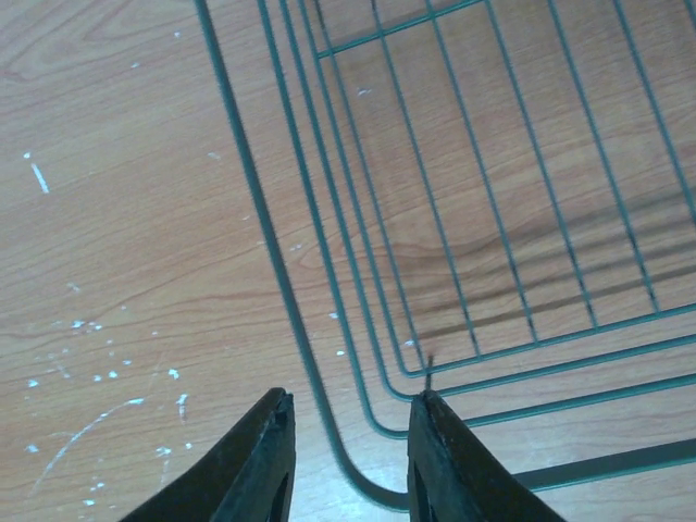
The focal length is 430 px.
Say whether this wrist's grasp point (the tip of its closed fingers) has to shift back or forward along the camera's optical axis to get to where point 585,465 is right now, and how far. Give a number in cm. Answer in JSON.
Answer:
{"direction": "forward", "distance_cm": 3.9}

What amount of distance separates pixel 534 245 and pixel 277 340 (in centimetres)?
16.4

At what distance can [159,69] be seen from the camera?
0.919ft

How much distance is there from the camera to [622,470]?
0.130m

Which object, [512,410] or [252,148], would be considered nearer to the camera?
[512,410]

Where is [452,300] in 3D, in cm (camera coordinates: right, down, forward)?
(6.2, 2.4, 25.0)

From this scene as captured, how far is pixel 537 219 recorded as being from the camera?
24.1 cm

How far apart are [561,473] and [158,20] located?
33.3 cm

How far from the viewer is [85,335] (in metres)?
0.291

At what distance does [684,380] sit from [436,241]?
0.152 meters

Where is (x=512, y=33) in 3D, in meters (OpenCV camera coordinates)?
(0.095, -0.130, 0.243)

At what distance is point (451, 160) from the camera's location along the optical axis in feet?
0.817

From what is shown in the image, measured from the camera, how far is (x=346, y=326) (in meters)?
0.260

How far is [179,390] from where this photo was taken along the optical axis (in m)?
0.280

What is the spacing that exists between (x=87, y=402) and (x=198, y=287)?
0.117m

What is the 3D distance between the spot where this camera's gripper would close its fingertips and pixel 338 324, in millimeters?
166

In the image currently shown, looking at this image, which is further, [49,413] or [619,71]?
[49,413]

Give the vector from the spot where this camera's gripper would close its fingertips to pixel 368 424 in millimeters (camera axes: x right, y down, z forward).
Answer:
(11, 68, 163)

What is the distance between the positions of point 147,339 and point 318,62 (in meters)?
0.211

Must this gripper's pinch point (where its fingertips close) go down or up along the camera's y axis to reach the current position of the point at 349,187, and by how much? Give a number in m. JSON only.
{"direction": "up", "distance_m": 0.076}

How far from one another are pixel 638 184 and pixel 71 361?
37.5 centimetres

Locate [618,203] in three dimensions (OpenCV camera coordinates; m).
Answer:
(0.149, -0.030, 0.232)

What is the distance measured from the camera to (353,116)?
258 millimetres

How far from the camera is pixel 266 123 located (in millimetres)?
268

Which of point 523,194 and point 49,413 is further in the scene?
point 49,413
